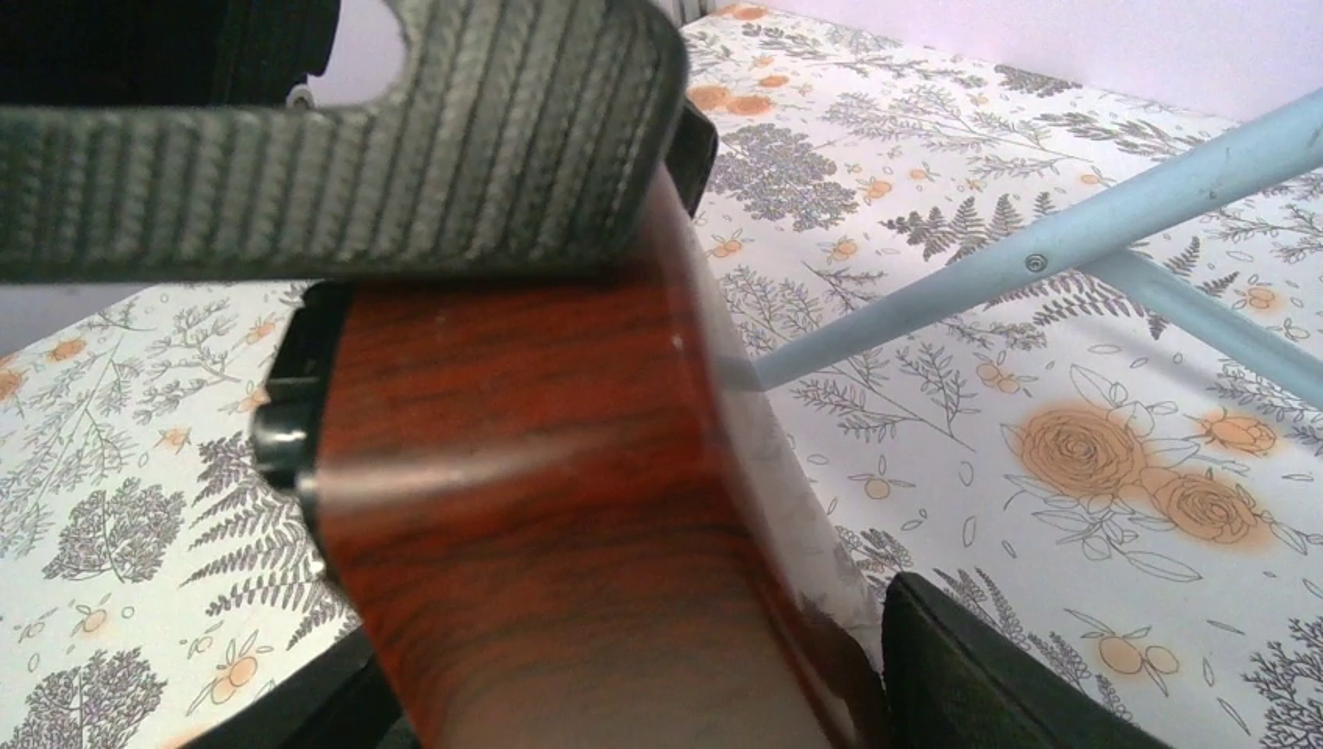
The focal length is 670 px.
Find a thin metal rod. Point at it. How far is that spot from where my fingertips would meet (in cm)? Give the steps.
Where the fingertips would meet: at (677, 619), depth ≈ 9.5 cm
Thin metal rod: at (1261, 155), depth ≈ 12.2 cm
Ahead = object depth − fingertip depth = 12.2 − 9.5 = 2.7 cm
Right of the fingertips ≈ 10.8 cm
Down from the fingertips ≈ -7.5 cm
Total distance = √(ahead² + right² + down²) = √(2.7² + 10.8² + (-7.5)²) = 13.4 cm
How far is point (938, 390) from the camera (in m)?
0.281
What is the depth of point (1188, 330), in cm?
16.6
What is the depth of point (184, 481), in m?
0.316
